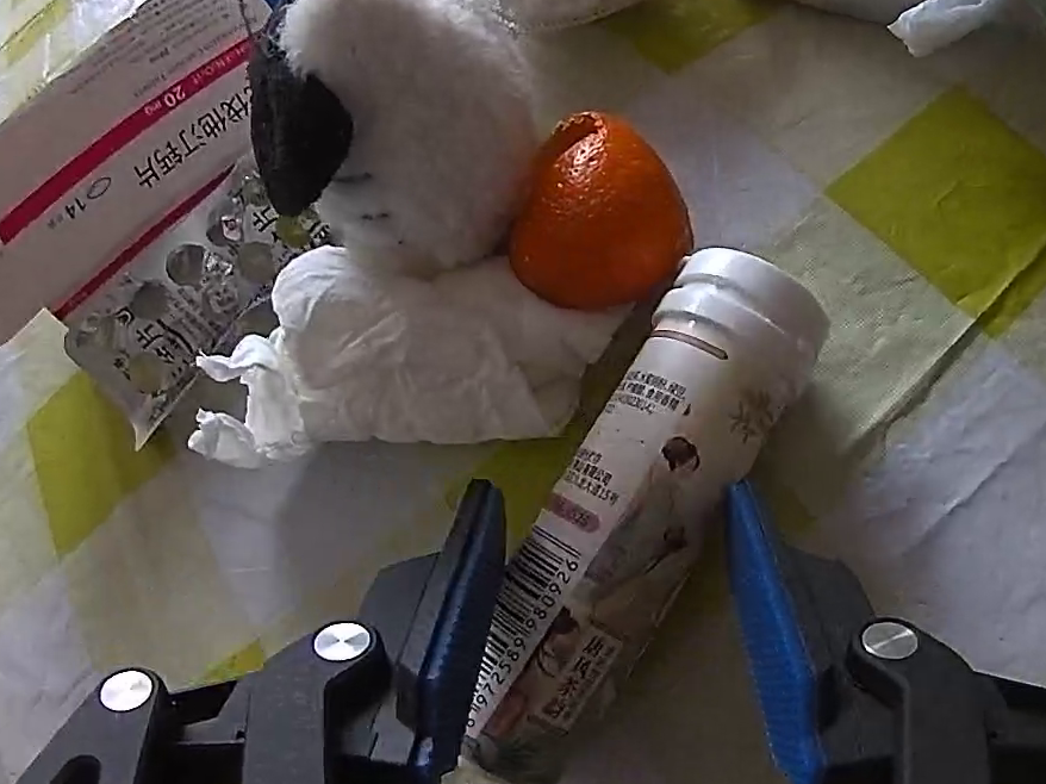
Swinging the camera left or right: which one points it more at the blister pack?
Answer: Left
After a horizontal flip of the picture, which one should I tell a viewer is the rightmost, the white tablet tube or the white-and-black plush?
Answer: The white-and-black plush
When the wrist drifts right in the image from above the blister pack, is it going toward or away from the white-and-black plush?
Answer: Toward
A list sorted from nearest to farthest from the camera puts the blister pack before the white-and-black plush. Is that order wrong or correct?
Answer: Wrong
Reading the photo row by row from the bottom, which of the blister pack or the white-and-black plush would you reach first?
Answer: The blister pack
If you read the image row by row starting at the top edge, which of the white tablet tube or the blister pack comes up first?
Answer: The blister pack
